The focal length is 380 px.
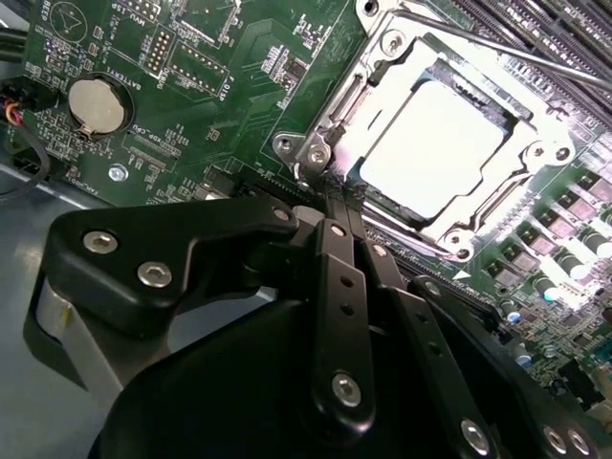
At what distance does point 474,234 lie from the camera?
16.1cm

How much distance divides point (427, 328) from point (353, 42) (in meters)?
0.10

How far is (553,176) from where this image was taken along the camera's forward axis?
6.00 inches

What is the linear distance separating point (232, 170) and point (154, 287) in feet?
0.30

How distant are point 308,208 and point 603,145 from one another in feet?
0.39

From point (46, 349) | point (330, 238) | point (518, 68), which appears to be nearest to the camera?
point (46, 349)

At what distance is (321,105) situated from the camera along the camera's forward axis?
141mm

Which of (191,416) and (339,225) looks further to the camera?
(339,225)

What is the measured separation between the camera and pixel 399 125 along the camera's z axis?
0.14 meters

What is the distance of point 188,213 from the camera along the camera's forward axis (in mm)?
93

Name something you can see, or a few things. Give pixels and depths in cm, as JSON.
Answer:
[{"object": "thin metal lever rod", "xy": [498, 48], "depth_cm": 12.8}, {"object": "coin battery", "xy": [94, 102], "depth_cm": 13.6}, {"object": "cpu cover", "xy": [368, 104], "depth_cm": 13.4}]

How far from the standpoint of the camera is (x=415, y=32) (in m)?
0.12

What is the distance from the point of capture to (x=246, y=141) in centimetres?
14.8

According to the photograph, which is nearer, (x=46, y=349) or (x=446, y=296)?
(x=46, y=349)

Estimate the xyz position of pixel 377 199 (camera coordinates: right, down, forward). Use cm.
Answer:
(3.0, -1.1, 15.5)

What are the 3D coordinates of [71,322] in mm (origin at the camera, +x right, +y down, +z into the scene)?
(-44, 18, 71)

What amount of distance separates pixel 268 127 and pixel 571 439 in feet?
0.42

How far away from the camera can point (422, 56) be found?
12.6 cm
